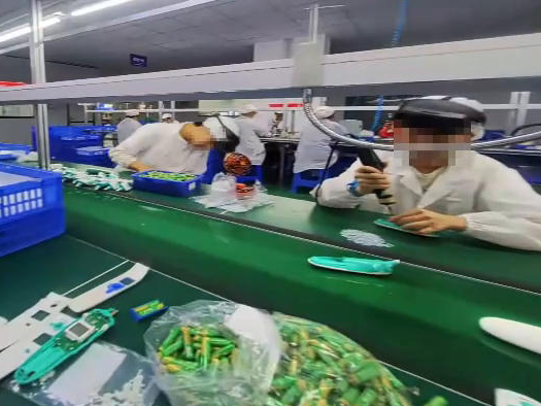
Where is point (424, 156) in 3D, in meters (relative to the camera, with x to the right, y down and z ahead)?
(0.409, -0.190, 1.094)

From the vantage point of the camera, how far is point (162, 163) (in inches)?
63.35

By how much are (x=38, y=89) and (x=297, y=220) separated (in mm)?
1054

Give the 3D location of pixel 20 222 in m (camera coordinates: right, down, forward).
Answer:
(-0.511, 0.075, 0.575)

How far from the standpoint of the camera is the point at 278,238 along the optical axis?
2.864 ft

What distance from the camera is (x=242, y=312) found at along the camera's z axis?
0.439 metres

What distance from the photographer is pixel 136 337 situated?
469mm

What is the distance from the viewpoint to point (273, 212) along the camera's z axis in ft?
3.765

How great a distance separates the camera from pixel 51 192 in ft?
2.036

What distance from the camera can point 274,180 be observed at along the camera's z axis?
15.901 ft

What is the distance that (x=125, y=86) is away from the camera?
42.73 inches

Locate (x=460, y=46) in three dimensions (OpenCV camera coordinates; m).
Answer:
(0.211, -0.240, 0.419)

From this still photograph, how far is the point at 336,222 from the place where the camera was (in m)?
1.228
